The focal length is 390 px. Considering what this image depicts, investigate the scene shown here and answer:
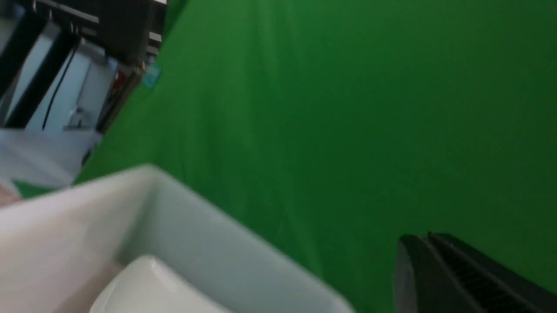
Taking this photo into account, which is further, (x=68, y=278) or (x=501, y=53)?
(x=501, y=53)

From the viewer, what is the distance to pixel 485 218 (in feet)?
2.261

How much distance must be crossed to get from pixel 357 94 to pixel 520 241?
15.44 inches

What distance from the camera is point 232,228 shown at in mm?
615

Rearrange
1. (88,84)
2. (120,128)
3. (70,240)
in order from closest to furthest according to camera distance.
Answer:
(70,240)
(120,128)
(88,84)

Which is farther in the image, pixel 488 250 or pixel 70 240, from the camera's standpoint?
pixel 488 250

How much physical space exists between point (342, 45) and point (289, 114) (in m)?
0.143

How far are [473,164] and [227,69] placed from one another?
449 mm

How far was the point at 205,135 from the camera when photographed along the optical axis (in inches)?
25.25

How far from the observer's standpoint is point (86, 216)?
38.5 cm

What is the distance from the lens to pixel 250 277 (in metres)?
0.619

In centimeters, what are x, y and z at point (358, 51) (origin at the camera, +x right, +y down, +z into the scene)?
(13.0, -18.3, 65.2)

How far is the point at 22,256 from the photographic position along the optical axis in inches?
11.82

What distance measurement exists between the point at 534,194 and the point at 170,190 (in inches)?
24.53

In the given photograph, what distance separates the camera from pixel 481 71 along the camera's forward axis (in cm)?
66.7

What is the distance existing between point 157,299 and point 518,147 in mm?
635

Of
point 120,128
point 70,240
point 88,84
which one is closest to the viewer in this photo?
point 70,240

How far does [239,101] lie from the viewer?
644 millimetres

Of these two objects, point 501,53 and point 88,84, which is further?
point 88,84

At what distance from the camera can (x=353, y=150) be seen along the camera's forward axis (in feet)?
2.174

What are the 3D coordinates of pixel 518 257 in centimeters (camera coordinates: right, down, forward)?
(42.1, 17.1, 69.9)

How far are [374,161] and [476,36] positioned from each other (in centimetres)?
26.8

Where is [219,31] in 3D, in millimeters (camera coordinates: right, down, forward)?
(-97, -210, 634)
